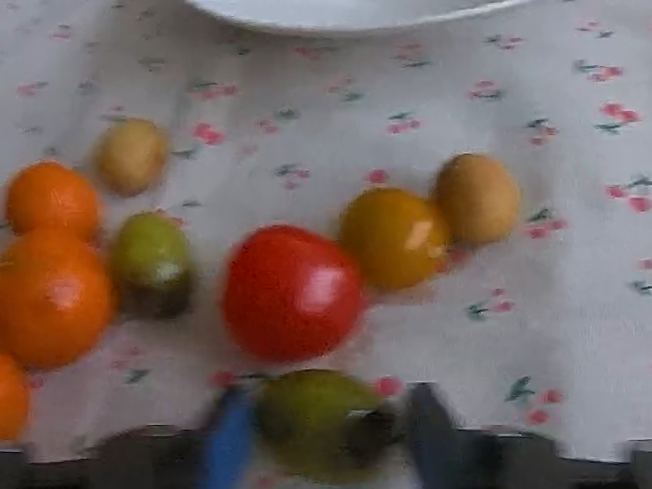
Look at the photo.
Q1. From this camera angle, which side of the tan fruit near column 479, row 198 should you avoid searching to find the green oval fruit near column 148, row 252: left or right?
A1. right

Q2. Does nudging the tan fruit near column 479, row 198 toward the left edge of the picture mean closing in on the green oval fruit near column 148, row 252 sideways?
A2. yes

